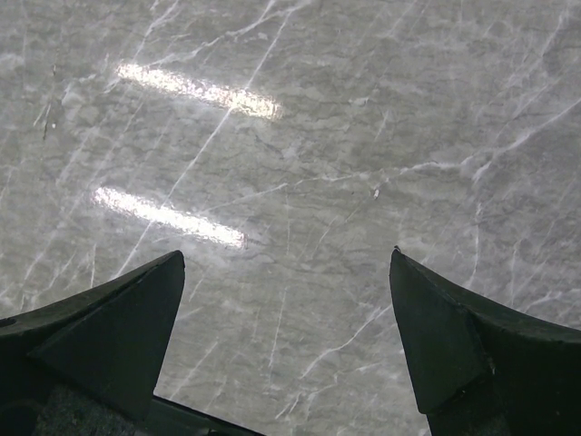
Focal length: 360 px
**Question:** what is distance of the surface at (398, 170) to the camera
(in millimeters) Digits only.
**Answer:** 321

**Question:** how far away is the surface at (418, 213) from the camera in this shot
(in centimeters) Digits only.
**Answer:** 32.5

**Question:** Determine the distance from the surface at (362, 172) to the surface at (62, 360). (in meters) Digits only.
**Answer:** 0.283

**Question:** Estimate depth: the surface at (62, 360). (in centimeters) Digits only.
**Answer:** 7.4

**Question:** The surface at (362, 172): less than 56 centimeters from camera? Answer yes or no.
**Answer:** Yes.

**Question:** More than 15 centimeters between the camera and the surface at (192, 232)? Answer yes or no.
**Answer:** Yes.

